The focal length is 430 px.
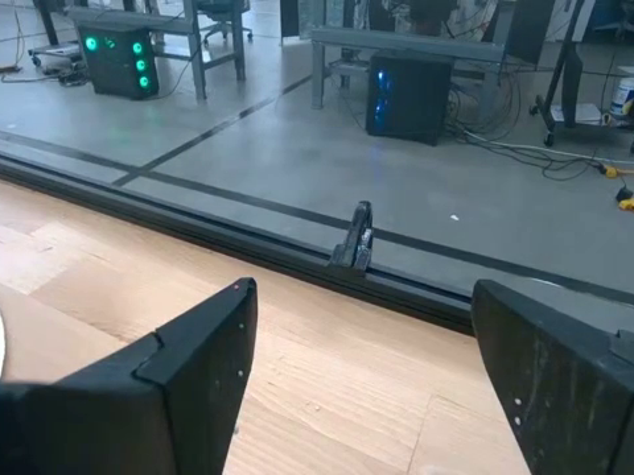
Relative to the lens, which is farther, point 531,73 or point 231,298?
point 531,73

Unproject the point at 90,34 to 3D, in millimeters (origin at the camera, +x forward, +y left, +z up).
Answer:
(2945, 1570, 1406)

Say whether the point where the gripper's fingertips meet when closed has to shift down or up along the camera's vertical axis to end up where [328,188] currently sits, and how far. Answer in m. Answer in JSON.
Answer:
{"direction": "up", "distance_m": 0.259}

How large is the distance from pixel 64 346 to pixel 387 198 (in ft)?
6.032

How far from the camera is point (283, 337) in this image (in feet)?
0.892

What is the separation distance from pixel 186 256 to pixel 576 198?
221.0 cm

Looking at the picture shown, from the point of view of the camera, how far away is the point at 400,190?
2.077 m

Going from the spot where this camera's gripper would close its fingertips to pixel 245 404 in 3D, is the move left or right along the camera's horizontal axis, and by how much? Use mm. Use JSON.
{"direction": "left", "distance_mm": 50}

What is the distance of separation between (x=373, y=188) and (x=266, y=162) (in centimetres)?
59.6

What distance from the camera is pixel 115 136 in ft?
8.251

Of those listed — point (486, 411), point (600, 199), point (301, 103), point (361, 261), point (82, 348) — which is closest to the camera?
point (486, 411)

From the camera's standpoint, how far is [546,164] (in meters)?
2.366

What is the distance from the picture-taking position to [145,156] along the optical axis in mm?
2318

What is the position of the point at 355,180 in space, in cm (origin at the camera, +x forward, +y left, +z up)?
(215.4, -19.6, 29.0)

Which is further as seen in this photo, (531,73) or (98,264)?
(531,73)

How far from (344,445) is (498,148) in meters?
2.603

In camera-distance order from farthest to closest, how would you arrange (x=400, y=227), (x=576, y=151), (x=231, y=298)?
(x=576, y=151) → (x=400, y=227) → (x=231, y=298)

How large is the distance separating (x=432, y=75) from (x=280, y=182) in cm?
102.9

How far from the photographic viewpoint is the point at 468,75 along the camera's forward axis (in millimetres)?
2788

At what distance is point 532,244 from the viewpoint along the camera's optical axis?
5.698ft

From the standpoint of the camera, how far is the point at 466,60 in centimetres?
231.1

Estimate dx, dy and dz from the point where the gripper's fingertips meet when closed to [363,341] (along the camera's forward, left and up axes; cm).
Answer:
(16.2, -1.9, -4.8)

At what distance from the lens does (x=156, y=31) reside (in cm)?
291.8

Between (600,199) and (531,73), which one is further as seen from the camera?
(531,73)

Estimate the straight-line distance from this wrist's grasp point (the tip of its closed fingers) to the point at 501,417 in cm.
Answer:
17.2

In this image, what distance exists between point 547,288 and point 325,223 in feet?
2.886

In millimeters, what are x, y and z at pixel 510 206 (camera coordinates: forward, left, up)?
(1986, -904, 145)
